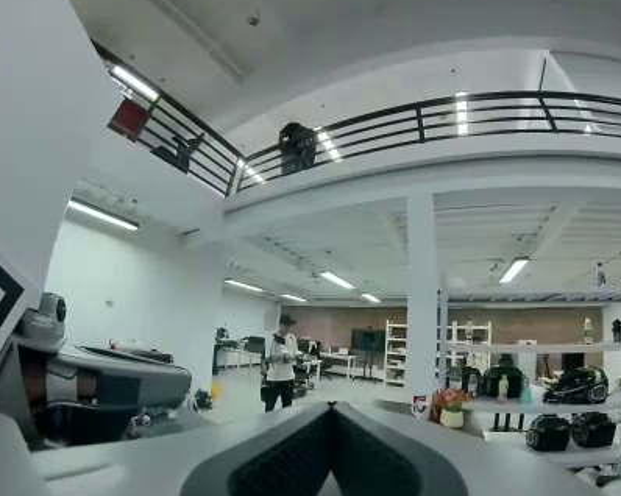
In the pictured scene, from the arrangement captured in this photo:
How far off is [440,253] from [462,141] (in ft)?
6.496

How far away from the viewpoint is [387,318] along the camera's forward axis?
17.465 ft

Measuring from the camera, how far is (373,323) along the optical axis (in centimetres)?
544.7

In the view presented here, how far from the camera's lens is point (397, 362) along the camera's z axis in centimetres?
497.5

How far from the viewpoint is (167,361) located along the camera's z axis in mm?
2643

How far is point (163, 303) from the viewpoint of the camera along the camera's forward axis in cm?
318.1

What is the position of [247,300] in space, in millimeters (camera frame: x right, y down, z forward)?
(-1607, 1278, 5765)

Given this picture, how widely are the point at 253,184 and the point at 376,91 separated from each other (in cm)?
267.9

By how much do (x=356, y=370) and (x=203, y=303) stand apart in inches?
153.53

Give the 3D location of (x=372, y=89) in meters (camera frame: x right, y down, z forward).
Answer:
(0.981, -2.751, 3.708)

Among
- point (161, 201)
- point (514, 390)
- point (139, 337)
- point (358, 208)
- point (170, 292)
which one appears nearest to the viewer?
point (514, 390)

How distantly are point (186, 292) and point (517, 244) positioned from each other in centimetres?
489.2

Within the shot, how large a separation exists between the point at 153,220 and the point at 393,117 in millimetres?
3417

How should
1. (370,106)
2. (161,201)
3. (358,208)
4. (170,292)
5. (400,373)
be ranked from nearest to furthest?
1. (358,208)
2. (161,201)
3. (170,292)
4. (370,106)
5. (400,373)

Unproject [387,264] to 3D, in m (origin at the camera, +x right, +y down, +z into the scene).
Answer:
(1.317, 0.257, 3.893)

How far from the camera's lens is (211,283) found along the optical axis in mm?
3965

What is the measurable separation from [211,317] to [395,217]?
335.2cm

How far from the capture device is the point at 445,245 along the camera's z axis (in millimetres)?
2922

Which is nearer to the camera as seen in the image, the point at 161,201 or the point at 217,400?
the point at 161,201

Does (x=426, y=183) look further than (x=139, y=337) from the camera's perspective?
No

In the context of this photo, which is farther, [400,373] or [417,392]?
[400,373]

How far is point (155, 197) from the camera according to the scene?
2.406 meters

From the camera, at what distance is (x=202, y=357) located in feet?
11.617
